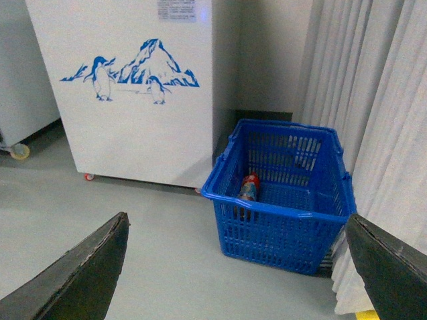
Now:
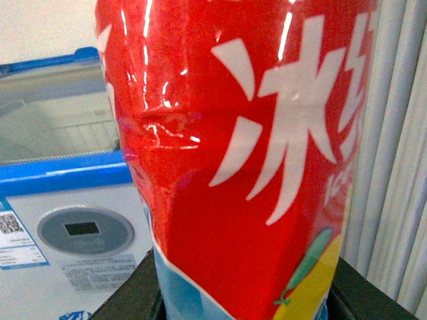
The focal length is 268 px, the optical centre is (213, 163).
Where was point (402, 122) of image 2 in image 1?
out of view
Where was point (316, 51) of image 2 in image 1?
out of view
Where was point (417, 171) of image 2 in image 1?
out of view
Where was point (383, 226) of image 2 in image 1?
out of view
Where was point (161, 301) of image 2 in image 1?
out of view
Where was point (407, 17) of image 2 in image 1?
out of view
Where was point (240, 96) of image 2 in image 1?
out of view
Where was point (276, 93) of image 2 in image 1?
out of view
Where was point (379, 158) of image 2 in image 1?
out of view
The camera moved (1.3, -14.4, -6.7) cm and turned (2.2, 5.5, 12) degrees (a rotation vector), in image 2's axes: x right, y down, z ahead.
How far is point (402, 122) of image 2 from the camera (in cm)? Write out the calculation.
In image 1: out of view, so can't triangulate
Depth by eye ~ 39.3 cm
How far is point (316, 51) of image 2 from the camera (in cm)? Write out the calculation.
In image 1: out of view, so can't triangulate
Depth by eye ~ 5.5 cm
